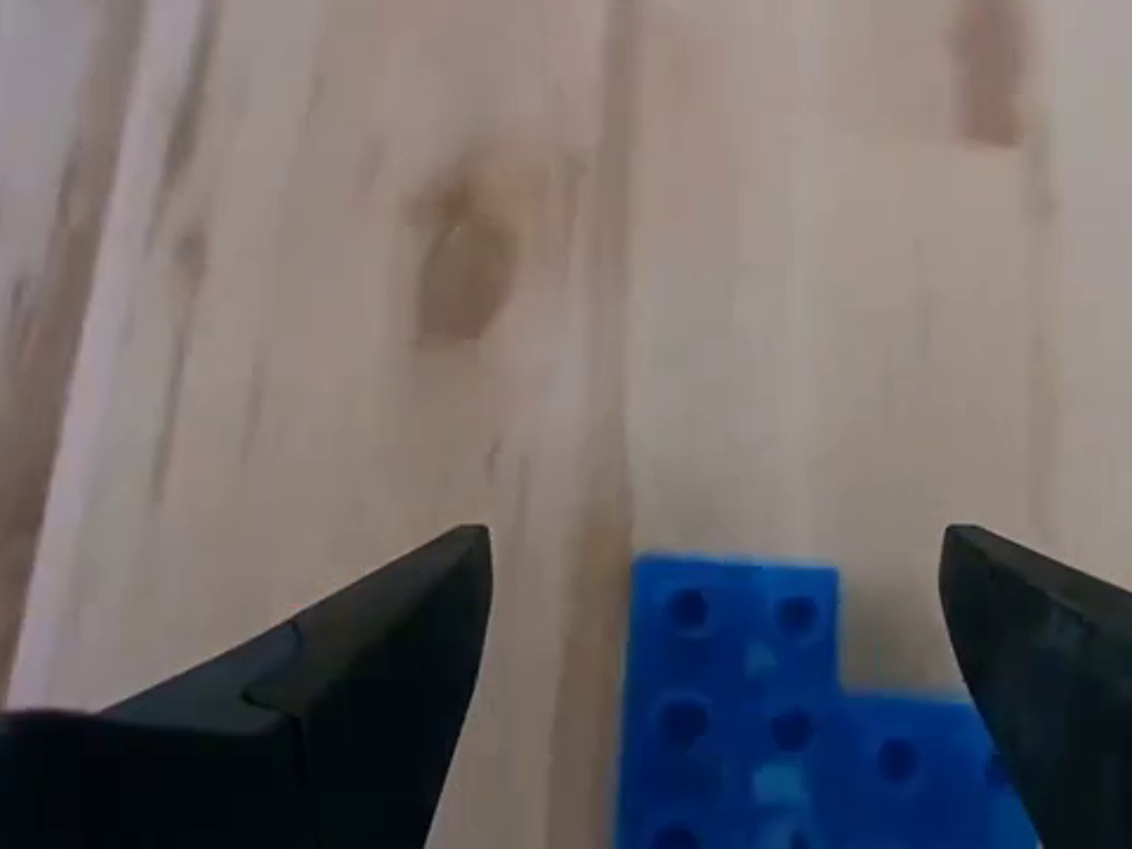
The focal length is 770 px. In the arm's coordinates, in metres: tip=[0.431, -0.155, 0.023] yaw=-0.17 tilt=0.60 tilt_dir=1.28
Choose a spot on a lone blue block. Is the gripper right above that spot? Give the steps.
Lone blue block: pixel (779, 711)
Spot straight below the gripper: (710, 570)
Error right in the picture ~ 0.010 m
Error up in the picture ~ -0.021 m
Picture right, in the arm's axes = (cos(yaw), sin(yaw)) = (cos(-0.17), sin(-0.17)) = (0.986, -0.169)
Picture up, in the arm's axes = (-sin(yaw), cos(yaw)) = (0.169, 0.986)
Move = error right * picture right + error up * picture up = 0.010 * (0.986, -0.169) + (-0.021) * (0.169, 0.986) = (0.006, -0.022) m
Goal = tip + move = (0.431, -0.155) + (0.006, -0.022) = (0.437, -0.177) m
Length of the move = sqrt(0.006**2 + (-0.022)**2) = 0.023 m
Lined up (within 0.02 m)? 0.023 >= 0.02, so no
